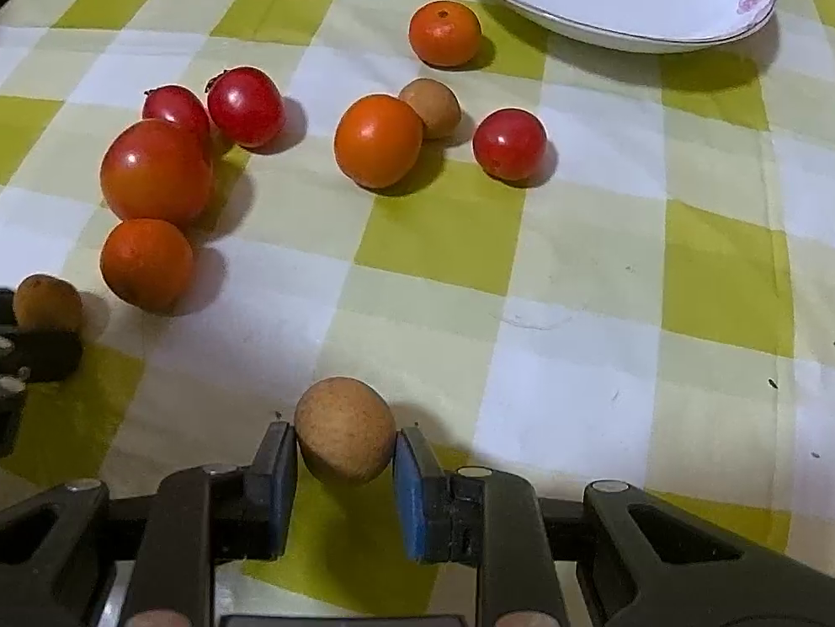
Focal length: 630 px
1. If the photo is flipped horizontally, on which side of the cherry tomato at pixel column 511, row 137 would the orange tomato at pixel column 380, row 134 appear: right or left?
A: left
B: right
B: right
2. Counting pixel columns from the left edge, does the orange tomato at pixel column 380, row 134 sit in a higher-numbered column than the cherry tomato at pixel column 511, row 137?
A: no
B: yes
A: no
